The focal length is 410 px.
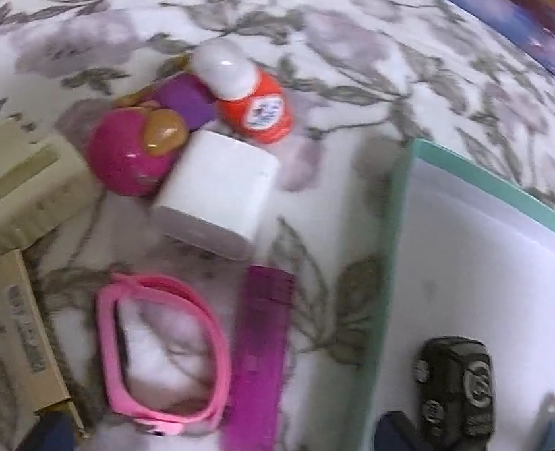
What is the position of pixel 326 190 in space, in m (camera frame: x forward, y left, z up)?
(0.201, -0.025, 0.018)

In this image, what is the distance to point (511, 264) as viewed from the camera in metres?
0.21

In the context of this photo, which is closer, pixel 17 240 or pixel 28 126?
pixel 17 240

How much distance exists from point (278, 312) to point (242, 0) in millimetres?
214

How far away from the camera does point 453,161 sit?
19.4 centimetres

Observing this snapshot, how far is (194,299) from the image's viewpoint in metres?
0.15

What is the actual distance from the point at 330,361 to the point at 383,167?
109 millimetres

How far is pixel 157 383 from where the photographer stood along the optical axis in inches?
5.77

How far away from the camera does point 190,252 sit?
0.17 metres

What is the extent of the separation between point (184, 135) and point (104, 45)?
109 mm

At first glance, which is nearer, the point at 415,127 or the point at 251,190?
the point at 251,190

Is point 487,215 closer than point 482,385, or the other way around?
point 482,385

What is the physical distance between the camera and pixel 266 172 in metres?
0.17

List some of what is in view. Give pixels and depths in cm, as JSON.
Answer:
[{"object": "beige stick", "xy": [32, 340], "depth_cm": 12.3}, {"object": "pink ball", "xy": [131, 149], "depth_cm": 15.0}, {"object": "orange bottle", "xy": [250, 96], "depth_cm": 15.8}, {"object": "tray", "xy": [395, 261], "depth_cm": 15.9}, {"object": "beige plug", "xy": [26, 188], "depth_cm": 13.7}, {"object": "purple bar", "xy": [256, 366], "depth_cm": 15.1}]

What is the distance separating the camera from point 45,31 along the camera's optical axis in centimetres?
19.5

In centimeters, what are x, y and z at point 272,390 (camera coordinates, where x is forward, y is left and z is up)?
(14.9, 0.1, -6.4)

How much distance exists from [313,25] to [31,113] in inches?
6.97

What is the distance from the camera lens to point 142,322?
155mm
